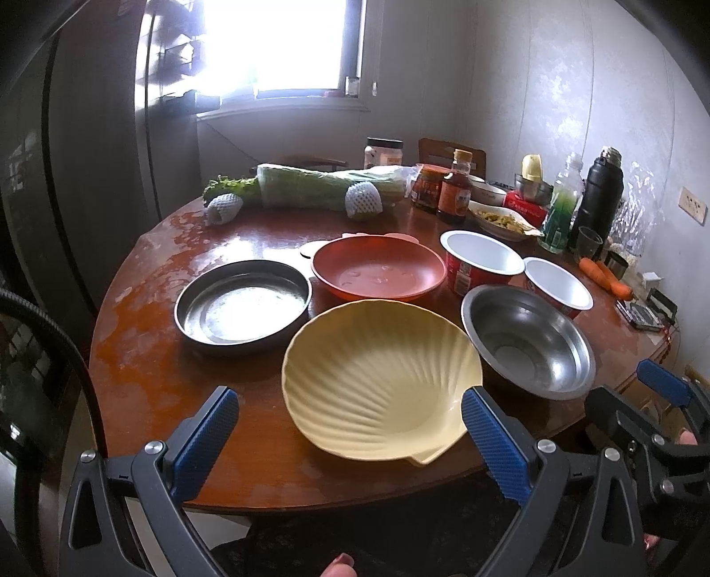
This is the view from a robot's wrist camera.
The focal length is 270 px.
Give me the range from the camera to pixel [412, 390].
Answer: About 19.8 cm.
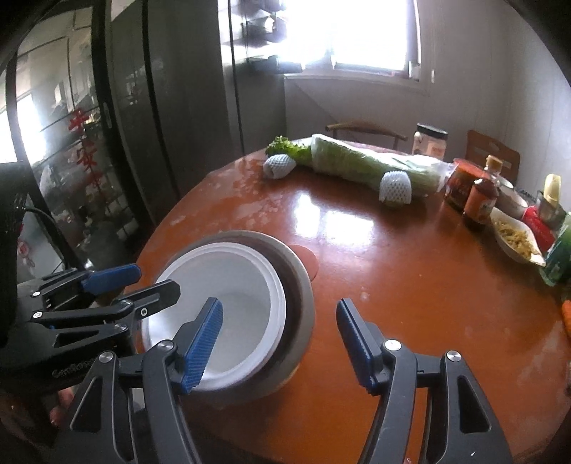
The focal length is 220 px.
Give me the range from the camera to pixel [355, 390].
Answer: About 16.0 cm.
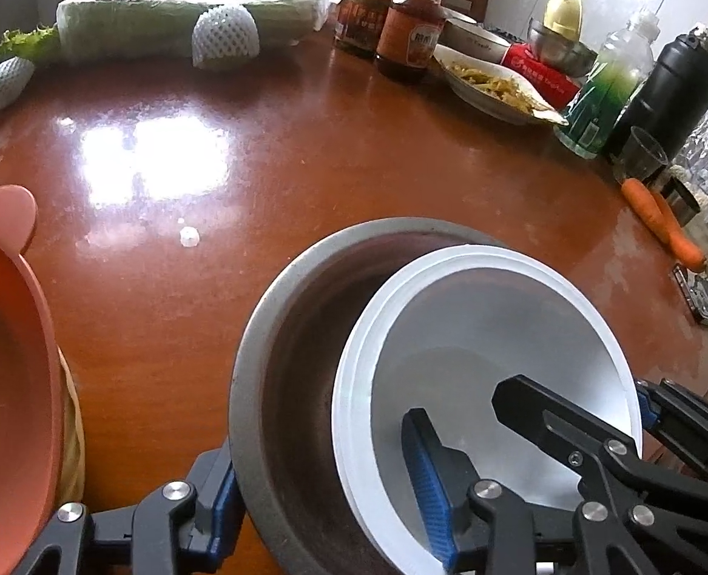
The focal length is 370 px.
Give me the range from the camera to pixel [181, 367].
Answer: About 14.0 cm.
